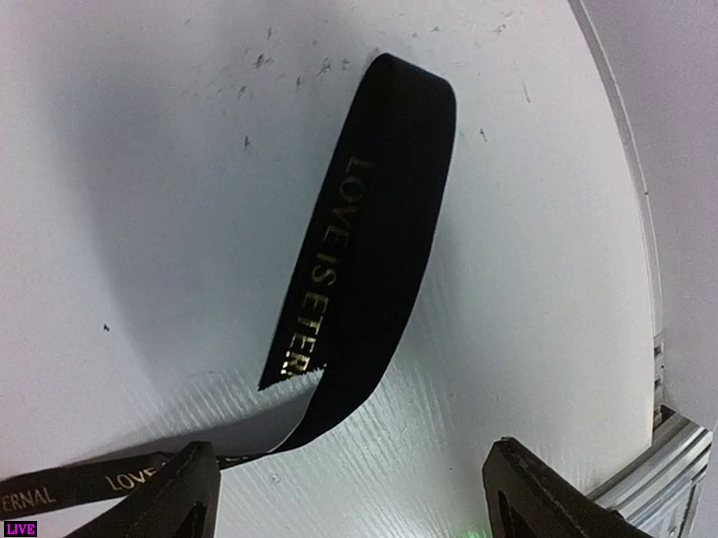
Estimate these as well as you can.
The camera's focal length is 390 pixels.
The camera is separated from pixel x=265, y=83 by 13.4 centimetres.
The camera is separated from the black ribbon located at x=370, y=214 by 14.4 centimetres.
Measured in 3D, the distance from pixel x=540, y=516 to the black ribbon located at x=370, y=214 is 11.3 centimetres.
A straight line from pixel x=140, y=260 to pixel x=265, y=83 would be 8.5 centimetres long.
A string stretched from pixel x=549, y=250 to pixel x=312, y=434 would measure 13.5 centimetres.
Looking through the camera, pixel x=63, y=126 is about 12.4 centimetres away.
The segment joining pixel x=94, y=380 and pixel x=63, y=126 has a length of 11.2 centimetres.
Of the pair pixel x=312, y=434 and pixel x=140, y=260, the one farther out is pixel x=312, y=434.
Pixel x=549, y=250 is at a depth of 16.1 centimetres.
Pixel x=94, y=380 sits 14.3 centimetres from the camera.
